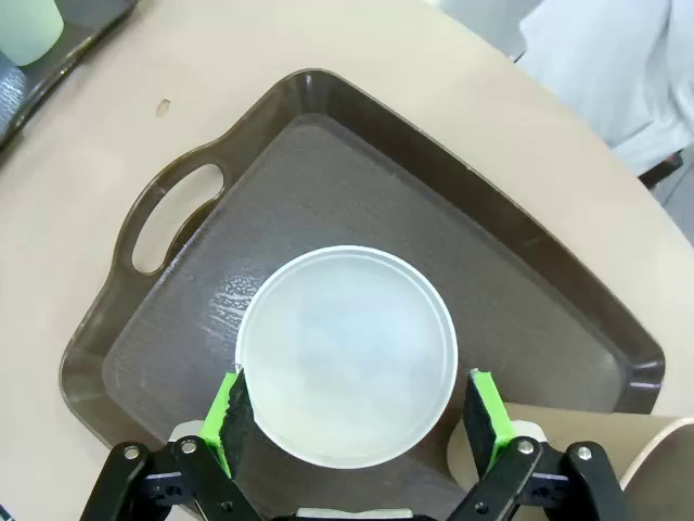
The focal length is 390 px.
distance camera the spot at pixel (20, 190)
(in m) Answer in JSON. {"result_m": 0.231}
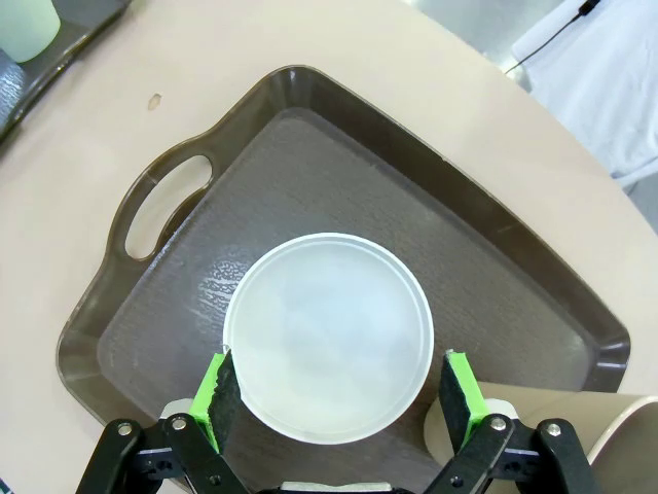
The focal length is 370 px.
distance camera the spot at pixel (448, 26)
(in m) Answer in JSON. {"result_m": 0.315}
